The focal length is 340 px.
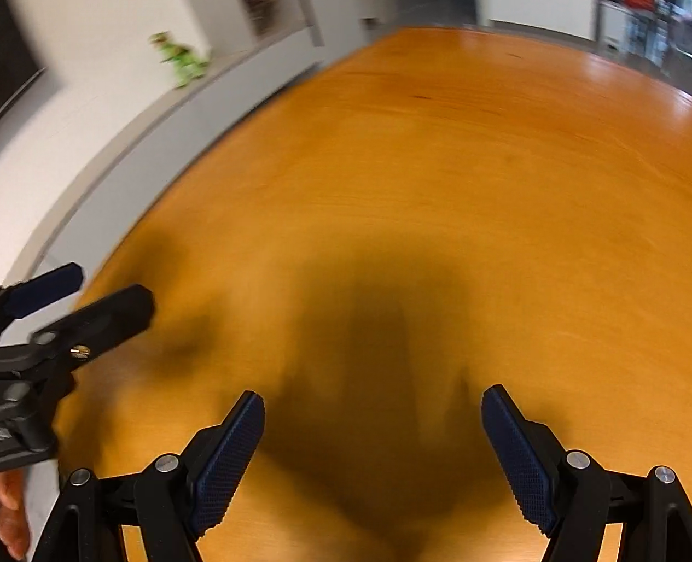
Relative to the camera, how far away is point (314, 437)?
6.25 inches

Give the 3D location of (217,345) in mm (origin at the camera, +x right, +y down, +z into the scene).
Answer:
(-84, 40, 206)

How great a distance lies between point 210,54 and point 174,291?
1274 millimetres

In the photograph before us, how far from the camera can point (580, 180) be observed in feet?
0.703

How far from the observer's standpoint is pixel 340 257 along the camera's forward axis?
0.221 m

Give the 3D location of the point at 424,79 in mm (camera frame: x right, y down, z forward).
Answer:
(94, -259, 365)

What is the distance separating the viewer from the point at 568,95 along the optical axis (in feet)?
0.977

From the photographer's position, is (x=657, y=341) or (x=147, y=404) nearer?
(x=657, y=341)

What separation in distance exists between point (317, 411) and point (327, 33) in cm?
156.4

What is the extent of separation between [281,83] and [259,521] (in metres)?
1.362

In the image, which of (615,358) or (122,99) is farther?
(122,99)

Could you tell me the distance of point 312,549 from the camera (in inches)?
4.92

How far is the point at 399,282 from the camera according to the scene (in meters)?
0.199

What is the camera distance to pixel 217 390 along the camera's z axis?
0.615 ft

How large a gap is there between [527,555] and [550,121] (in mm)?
361

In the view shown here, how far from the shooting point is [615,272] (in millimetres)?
165

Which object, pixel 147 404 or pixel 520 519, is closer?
pixel 520 519

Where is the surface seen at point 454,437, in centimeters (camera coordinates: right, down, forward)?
(5.1, 7.4, 14.2)

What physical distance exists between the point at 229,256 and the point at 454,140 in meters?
0.214

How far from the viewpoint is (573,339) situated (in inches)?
5.96

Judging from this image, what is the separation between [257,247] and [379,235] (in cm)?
9.2

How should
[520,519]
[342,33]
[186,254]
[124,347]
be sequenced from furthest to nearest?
[342,33] > [186,254] > [124,347] > [520,519]

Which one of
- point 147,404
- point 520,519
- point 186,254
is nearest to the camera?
point 520,519
